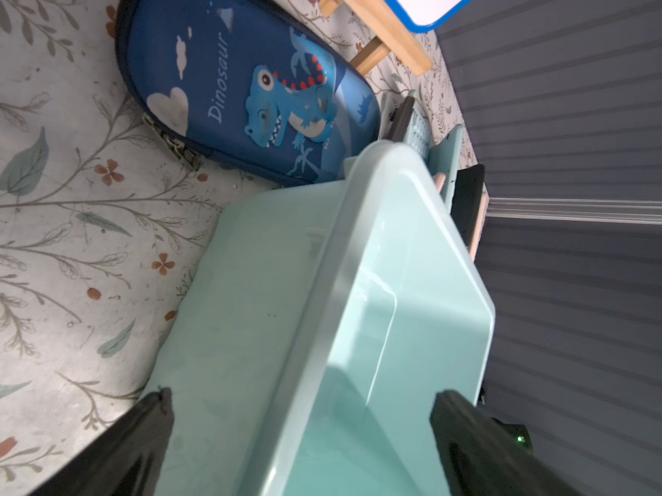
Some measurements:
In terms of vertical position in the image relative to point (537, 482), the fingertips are further up.
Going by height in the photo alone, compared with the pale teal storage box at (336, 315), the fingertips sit lower.
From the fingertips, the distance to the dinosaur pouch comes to 175 mm.
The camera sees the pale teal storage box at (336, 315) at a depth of 96 mm.
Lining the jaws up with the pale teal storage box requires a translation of 13 mm to the right and 25 mm up.
